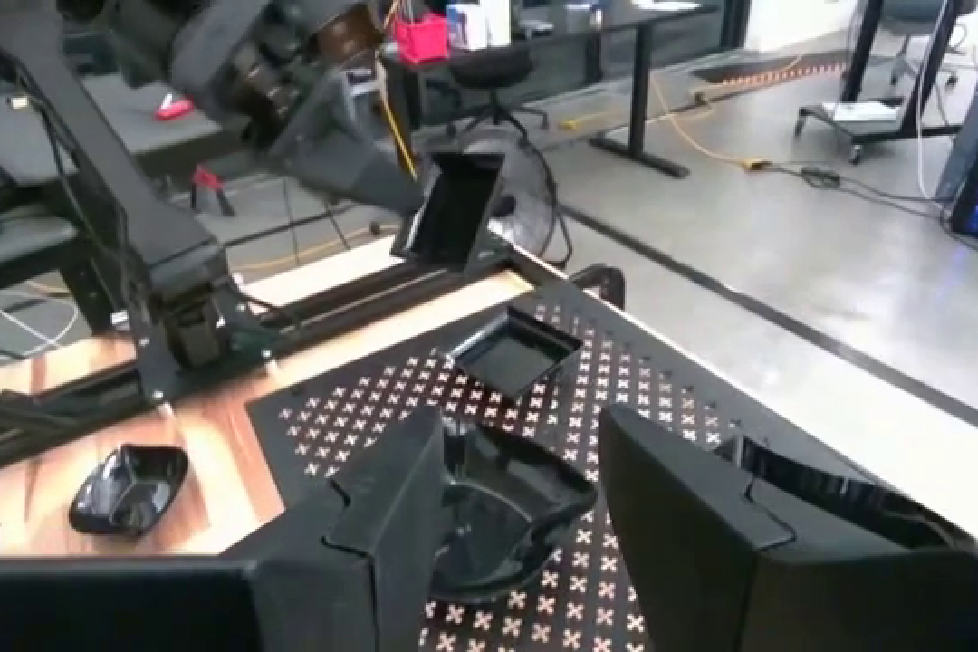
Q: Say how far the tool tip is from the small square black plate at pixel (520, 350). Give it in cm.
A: 25.1
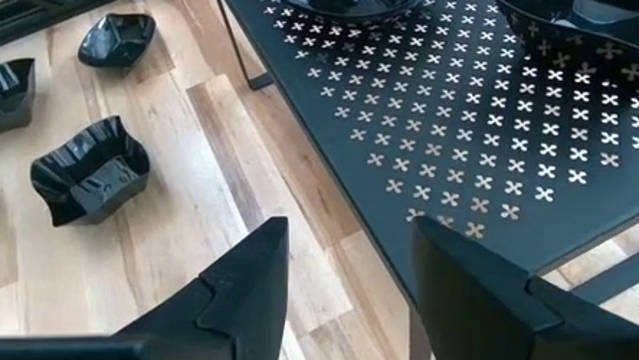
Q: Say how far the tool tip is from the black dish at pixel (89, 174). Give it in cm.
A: 36.3
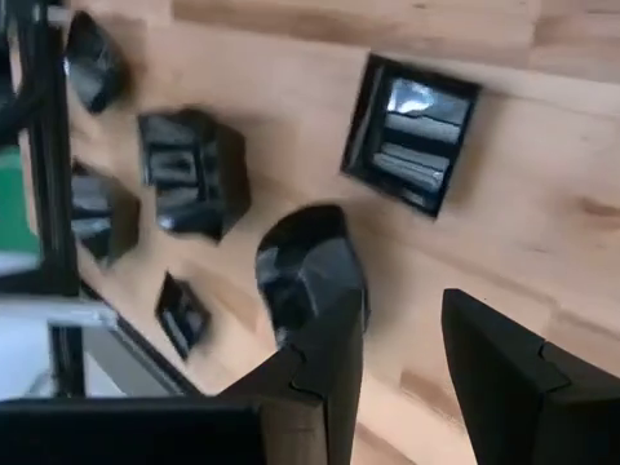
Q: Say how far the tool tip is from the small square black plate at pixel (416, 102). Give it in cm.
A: 11.8
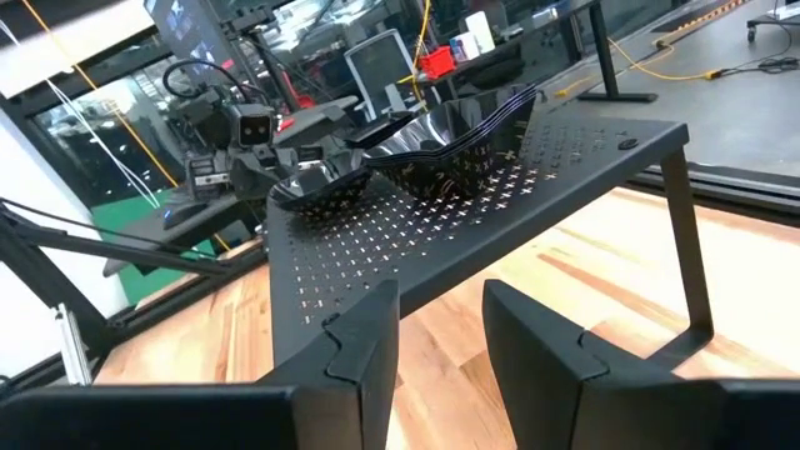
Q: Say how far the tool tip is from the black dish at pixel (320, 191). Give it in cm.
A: 20.1
